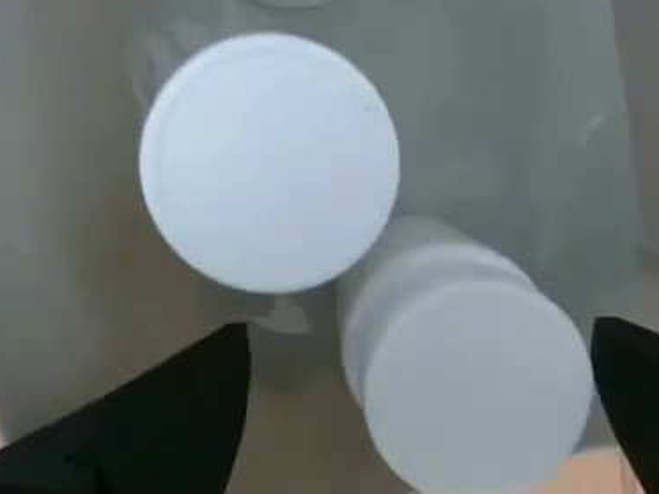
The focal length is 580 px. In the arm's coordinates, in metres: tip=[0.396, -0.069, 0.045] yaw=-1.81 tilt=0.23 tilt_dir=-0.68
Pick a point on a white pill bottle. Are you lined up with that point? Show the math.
White pill bottle: at (463, 378)
Spot straight below the gripper: (417, 337)
Error right in the picture ≈ 0.001 m
Error up in the picture ≈ 0.002 m
Picture right, in the arm's axes = (cos(yaw), sin(yaw)) = (cos(-1.81), sin(-1.81)) = (-0.237, -0.972)
Picture up, in the arm's axes = (-sin(yaw), cos(yaw)) = (0.972, -0.237)
Move = error right × picture right + error up × picture up = 0.001 × (-0.237, -0.972) + 0.002 × (0.972, -0.237) = (0.002, -0.001) m
Goal = tip + move = (0.396, -0.069) + (0.002, -0.001) = (0.398, -0.070) m
Length of the move = √(0.002² + (-0.001)²) = 0.002 m
Lined up (within 0.02 m)? 0.002 < 0.02, so yes
